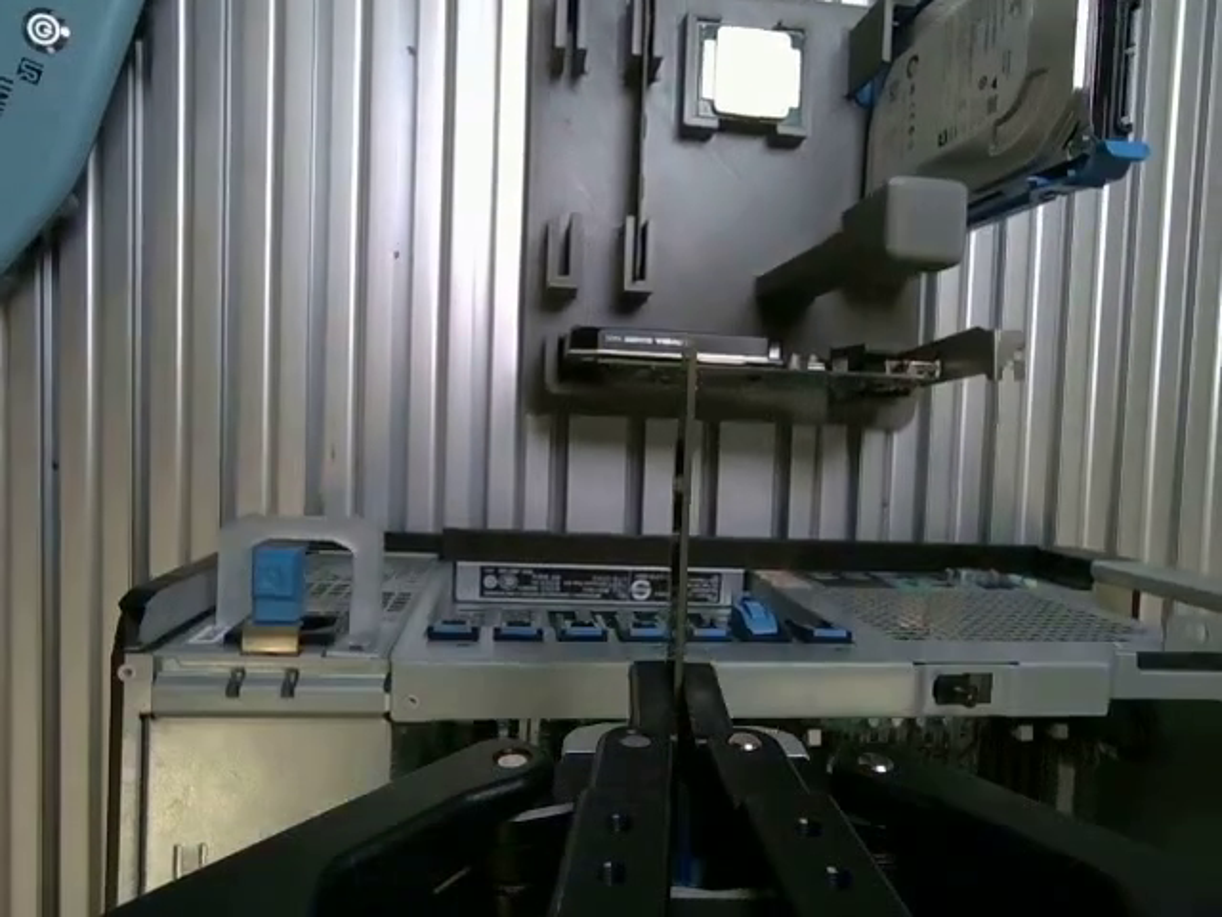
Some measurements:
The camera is 38.1 cm above the table.
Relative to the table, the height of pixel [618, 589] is 1.6 cm.
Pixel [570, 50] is 2.2 cm above the table.
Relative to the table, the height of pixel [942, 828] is 29.9 cm.
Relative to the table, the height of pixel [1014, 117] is 12.3 cm.
